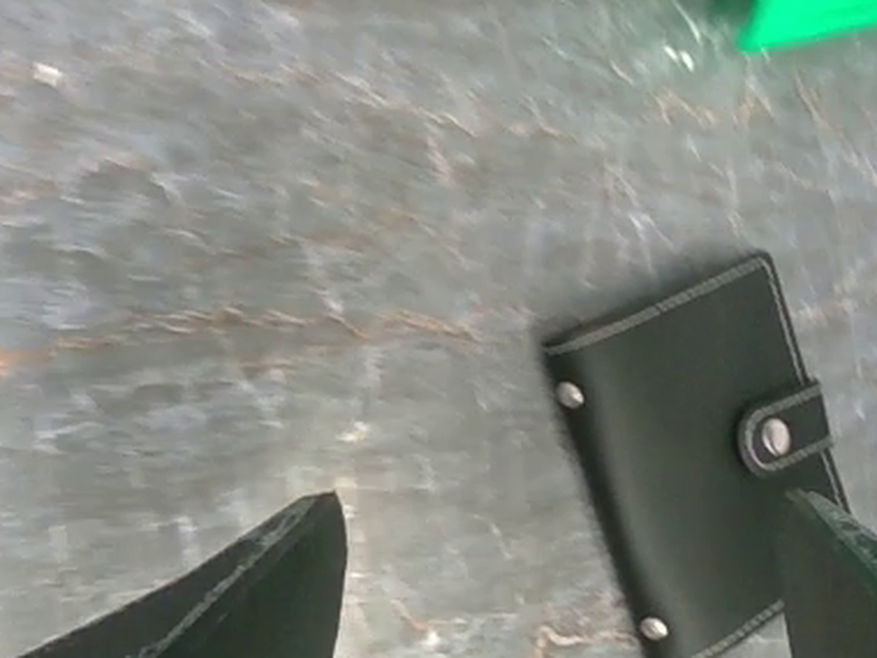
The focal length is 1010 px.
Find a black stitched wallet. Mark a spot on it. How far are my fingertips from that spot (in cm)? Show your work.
Where the fingertips would meet: pixel (560, 522), depth: about 14.9 cm
Black stitched wallet: pixel (690, 399), depth: about 28.8 cm
Forward = object depth - fingertip depth = 28.8 - 14.9 = 13.9 cm
Right of the fingertips: about 3.5 cm
Down from the fingertips: about -1.8 cm
Straight-line distance = sqrt(forward^2 + right^2 + down^2) = sqrt(13.9^2 + 3.5^2 + (-1.8)^2) = 14.4 cm
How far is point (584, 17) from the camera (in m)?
0.286
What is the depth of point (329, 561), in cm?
14.0
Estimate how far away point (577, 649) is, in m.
0.288
